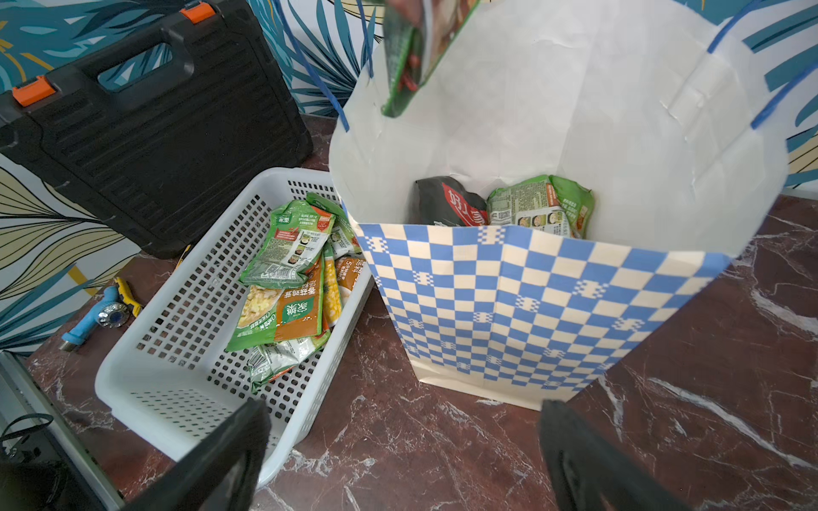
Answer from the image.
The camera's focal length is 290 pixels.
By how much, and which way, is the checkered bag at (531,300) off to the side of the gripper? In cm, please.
Right: 7.2 cm.

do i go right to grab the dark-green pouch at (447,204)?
Yep.

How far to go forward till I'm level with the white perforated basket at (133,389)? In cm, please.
16.8 cm.

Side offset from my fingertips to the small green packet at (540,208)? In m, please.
Right: 0.175 m.

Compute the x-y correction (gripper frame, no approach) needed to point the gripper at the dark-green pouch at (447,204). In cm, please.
Right: 5.7 cm, down: 2.9 cm.

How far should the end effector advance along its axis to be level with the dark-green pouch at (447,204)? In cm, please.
30.3 cm.

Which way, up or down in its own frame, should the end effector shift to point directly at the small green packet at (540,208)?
Down.

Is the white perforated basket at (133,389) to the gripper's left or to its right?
Left.

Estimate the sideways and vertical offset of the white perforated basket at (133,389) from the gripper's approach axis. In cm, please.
Left: 31.7 cm, down: 19.7 cm.

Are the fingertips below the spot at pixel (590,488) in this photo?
Nope.

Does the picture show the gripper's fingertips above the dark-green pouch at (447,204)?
Nope.

